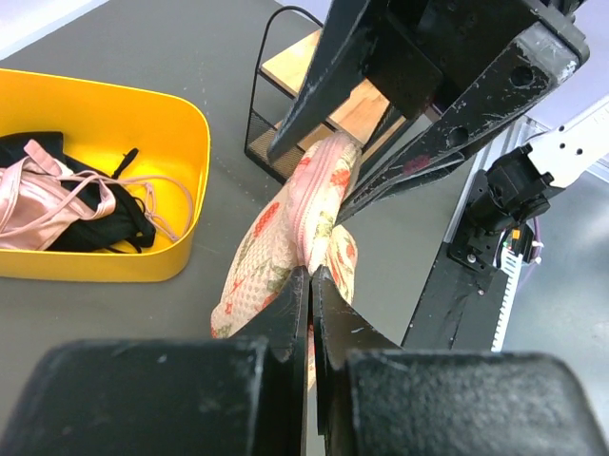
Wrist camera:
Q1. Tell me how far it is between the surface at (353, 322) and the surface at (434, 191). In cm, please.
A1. around 56.9 centimeters

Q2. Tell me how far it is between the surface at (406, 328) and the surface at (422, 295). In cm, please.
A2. around 5.5 centimeters

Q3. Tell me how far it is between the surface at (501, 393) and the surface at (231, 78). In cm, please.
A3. around 67.5 centimeters

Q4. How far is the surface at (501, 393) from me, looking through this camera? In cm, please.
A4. around 3.1 centimeters

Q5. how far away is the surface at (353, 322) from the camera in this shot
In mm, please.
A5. around 89 millimeters

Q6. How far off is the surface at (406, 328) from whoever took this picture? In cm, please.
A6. around 49.5 centimeters

